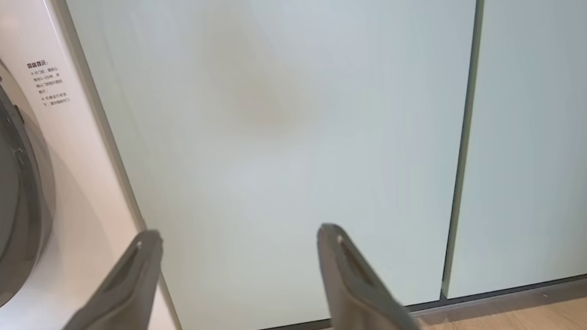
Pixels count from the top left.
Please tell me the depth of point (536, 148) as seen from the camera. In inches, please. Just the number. 20.6
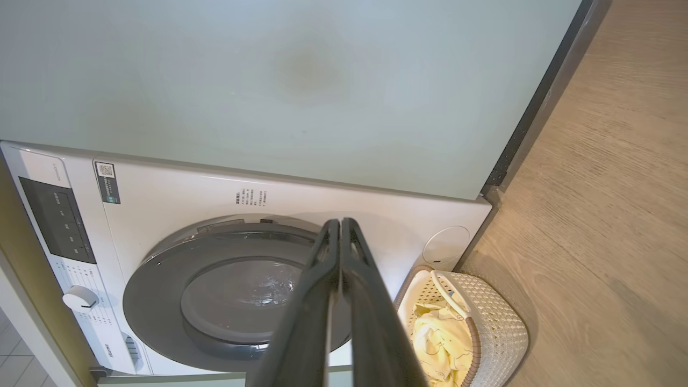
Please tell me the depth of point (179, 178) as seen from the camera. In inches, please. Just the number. 15.1
